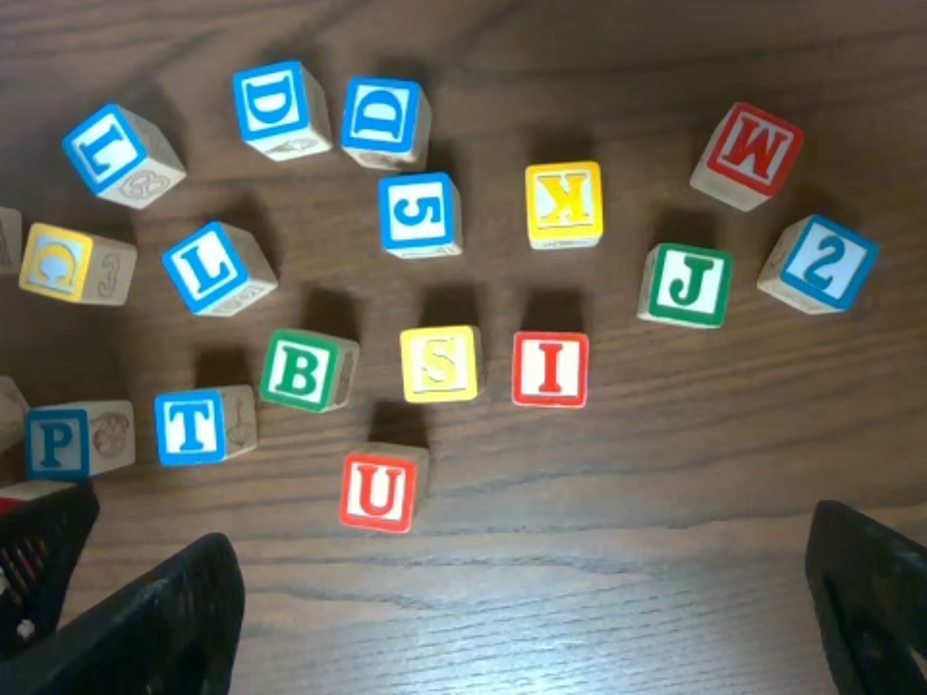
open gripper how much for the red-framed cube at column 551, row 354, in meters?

0.030 m

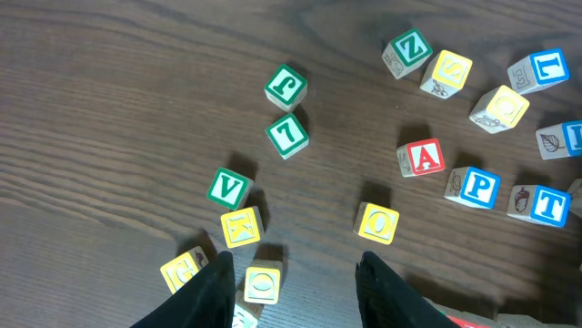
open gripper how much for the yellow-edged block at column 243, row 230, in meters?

0.033 m

